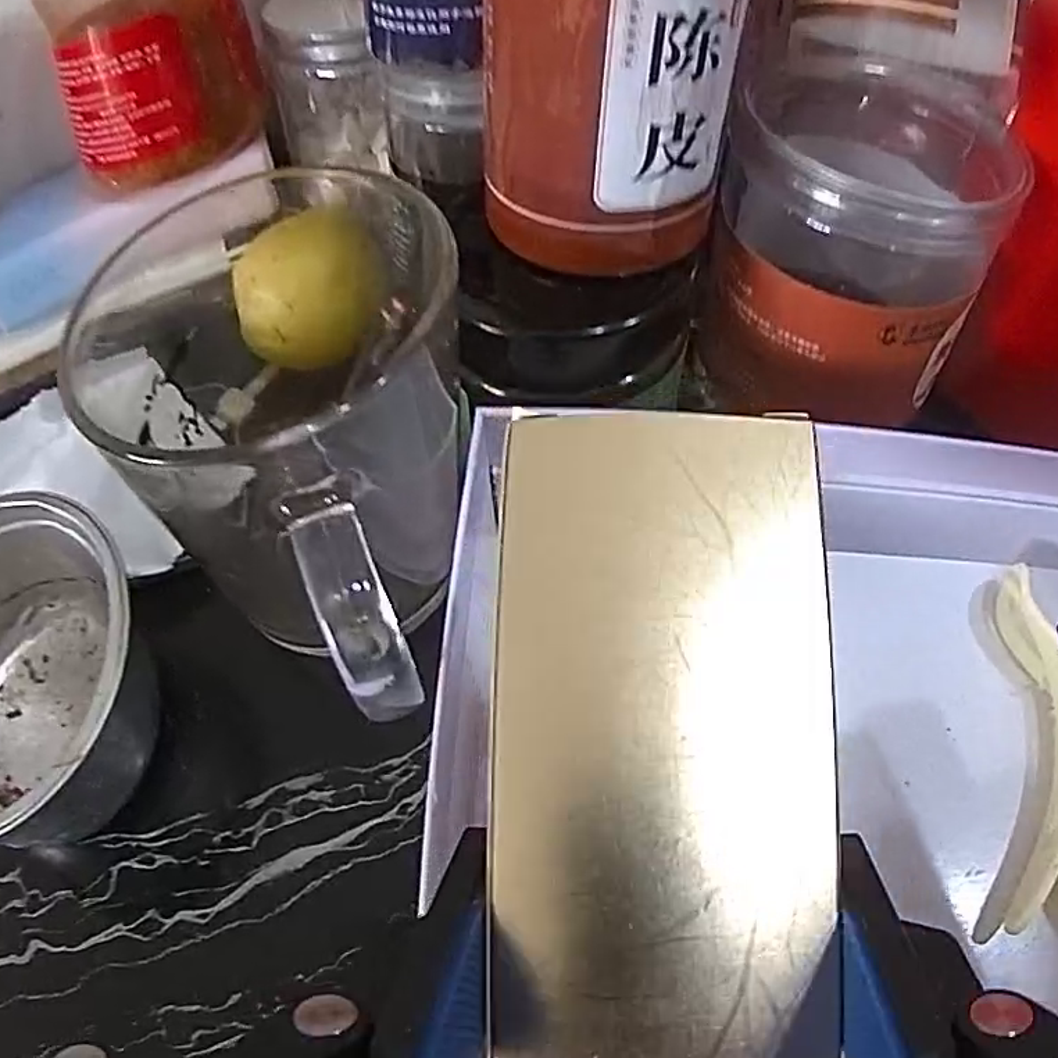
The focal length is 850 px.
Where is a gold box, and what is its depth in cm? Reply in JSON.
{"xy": [660, 796], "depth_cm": 10.1}
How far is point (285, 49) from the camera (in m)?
0.210
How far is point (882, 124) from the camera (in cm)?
17.6
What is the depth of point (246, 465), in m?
0.134
